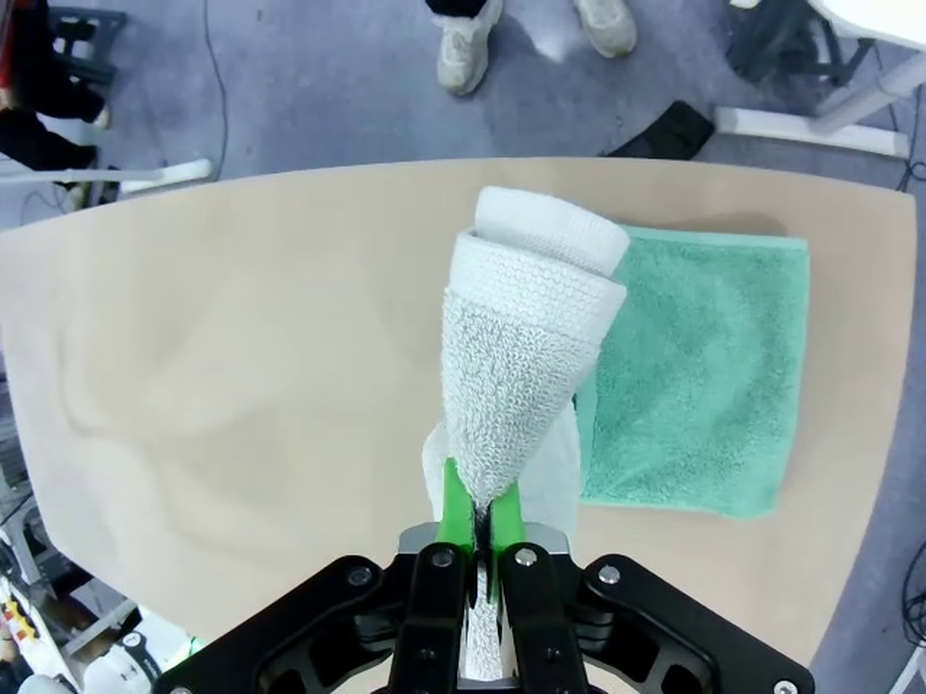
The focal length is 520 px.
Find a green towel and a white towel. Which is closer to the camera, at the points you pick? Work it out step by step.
Green towel: at (686, 411), depth ≈ 31.7 cm
White towel: at (531, 300), depth ≈ 12.1 cm
Comparison: 12.1 < 31.7
Closer: white towel
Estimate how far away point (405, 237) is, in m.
0.388
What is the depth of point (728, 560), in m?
0.358
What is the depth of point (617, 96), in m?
1.082
